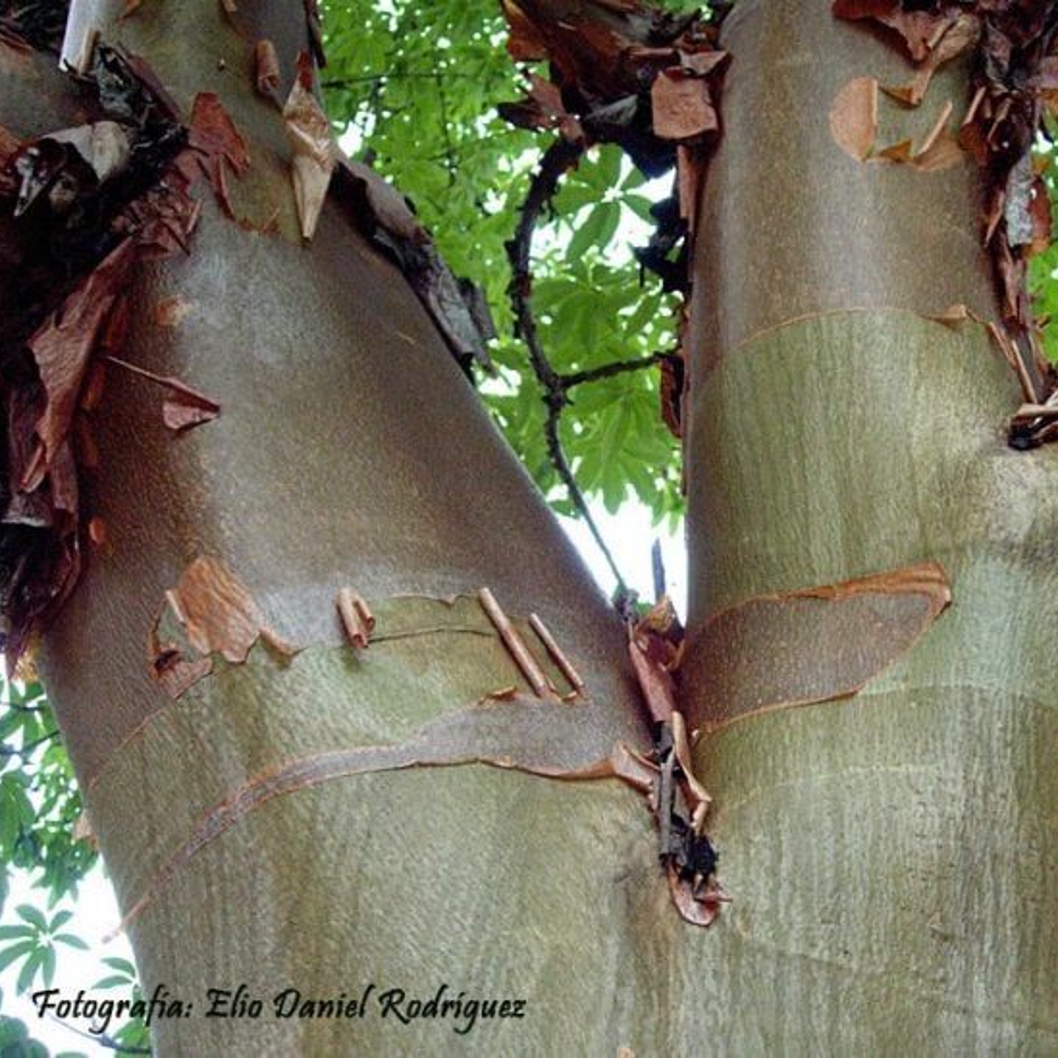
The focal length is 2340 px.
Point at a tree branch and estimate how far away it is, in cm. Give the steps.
Location: (527, 322)
Endpoints: (550, 145), (619, 588)
Size in pixels = sqrt((619 - 550)**2 + (588 - 145)**2) = 448 px
Physical size ~ 32.3 cm
Distance = focal length * physical size / size in pixels = 2340 * 32.3 / 448 = 168.7 cm
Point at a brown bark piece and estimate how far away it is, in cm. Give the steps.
Location: (806, 644)
Endpoints: (679, 692), (949, 590)
Size in pixels = sqrt((949 - 679)**2 + (692 - 590)**2) = 289 px
Physical size ~ 15.3 cm
Distance = focal length * physical size / size in pixels = 2340 * 15.3 / 289 = 123.9 cm
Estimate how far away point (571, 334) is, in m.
2.169
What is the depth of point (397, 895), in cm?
115.0
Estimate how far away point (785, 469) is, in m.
1.310
